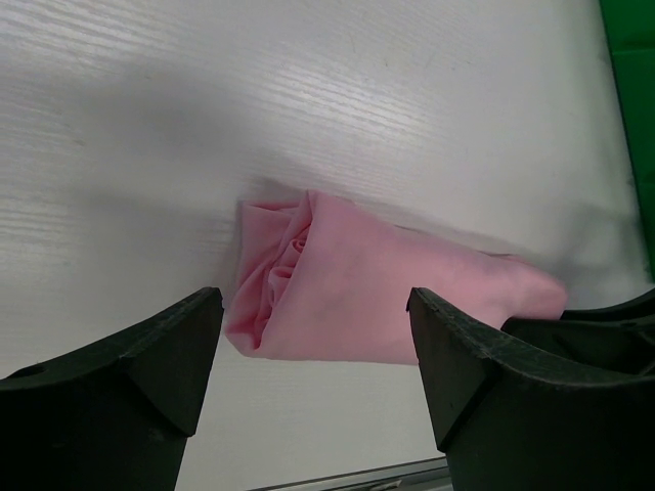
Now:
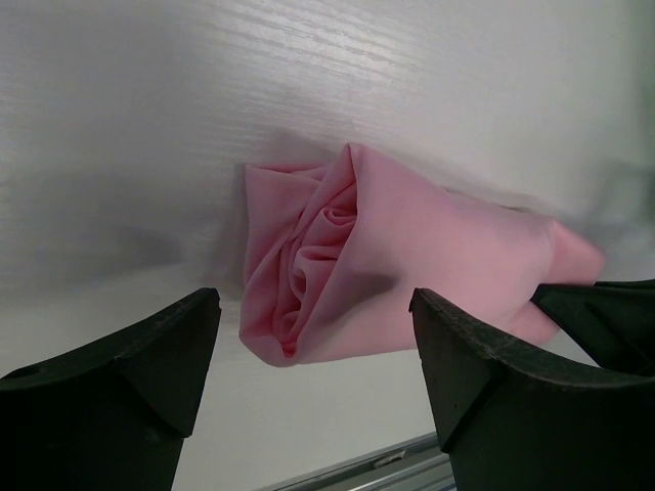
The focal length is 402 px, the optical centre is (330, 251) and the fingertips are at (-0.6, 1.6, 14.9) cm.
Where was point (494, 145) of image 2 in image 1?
[471, 194]
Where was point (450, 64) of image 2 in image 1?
[433, 130]
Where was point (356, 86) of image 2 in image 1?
[359, 143]
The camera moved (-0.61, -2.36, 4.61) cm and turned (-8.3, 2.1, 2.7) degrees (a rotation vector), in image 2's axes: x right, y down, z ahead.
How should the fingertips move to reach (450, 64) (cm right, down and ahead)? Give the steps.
In image 1: (433, 130)
Lens distortion: small
With the camera's turn undone = (433, 130) rotated by (8.3, -2.1, -2.7) degrees = (415, 60)
Disparity in x = 415 - 450 = -35 px
Pixels from centre = 415 - 330 = 85 px
Depth = (focal length · move right - pixels from centre · move ahead) / disparity = (402 · (-0.61) - 85 · 4.61) / (-35) = (-245.22 - 391.85) / (-35) = -637.07 / (-35) = 18.2 cm
Right of the camera = (x - centre x) · depth / focal length = (450 - 330) · 18.2 / 402 = 5.4 cm
Down from the camera = (y - centre y) · depth / focal length = (64 - 251) · 18.2 / 402 = -8.5 cm
Offset = (right, down, depth) - fingertips = (5.4, -8.5, 18.2) - (-0.6, 1.6, 14.9) = (6.0, -10.1, 3.3) cm
Between the fingers? no
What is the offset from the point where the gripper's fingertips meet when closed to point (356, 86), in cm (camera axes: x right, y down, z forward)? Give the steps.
In image 1: (359, 143)
Lens distortion: small
With the camera's turn undone = (359, 143) rotated by (8.3, -2.1, -2.7) degrees = (339, 77)
Disparity in x = 339 - 356 = -17 px
Pixels from centre = 339 - 330 = 9 px
Depth = (focal length · move right - pixels from centre · move ahead) / disparity = (402 · (-0.61) - 9 · 4.61) / (-17) = (-245.22 - 41.49) / (-17) = -286.71 / (-17) = 16.9 cm
Right of the camera = (x - centre x) · depth / focal length = (356 - 330) · 16.9 / 402 = 1.1 cm
Down from the camera = (y - centre y) · depth / focal length = (86 - 251) · 16.9 / 402 = -6.9 cm
Offset = (right, down, depth) - fingertips = (1.1, -6.9, 16.9) - (-0.6, 1.6, 14.9) = (1.7, -8.5, 2.0) cm
Between the fingers? no
